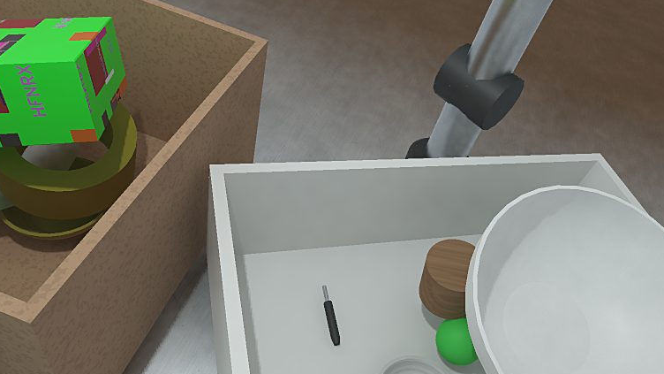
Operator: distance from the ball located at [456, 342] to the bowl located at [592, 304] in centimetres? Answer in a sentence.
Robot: My estimate is 12.3 cm.
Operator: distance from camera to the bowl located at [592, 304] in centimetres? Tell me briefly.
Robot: Looks like 44.2 cm.
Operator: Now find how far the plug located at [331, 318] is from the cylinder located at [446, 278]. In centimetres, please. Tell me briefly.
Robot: Somewhere around 11.1 cm.
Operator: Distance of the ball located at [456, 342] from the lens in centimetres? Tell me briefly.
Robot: Roughly 44.1 cm.
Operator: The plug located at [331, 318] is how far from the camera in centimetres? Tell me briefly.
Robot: About 46.5 cm from the camera.
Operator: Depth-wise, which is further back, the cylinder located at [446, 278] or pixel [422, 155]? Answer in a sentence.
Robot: I'd go with pixel [422, 155].
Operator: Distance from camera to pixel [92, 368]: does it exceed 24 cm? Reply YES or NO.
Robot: YES
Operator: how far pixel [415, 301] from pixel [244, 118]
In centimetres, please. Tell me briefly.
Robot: Close to 24.2 cm.
